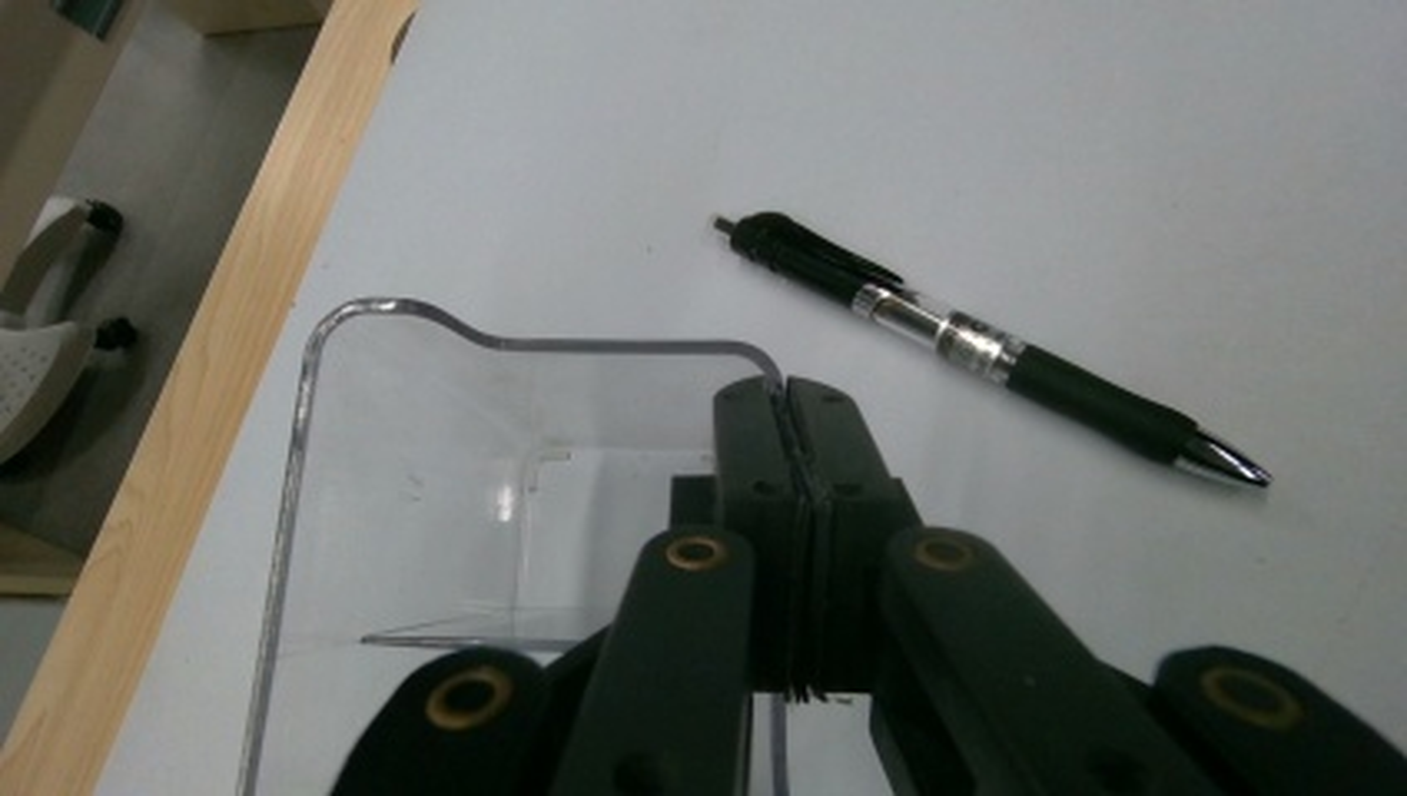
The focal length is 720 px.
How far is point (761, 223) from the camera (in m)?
0.205
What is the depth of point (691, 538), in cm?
7.6
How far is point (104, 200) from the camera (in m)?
1.656
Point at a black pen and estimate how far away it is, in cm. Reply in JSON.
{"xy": [768, 240], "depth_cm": 20.2}
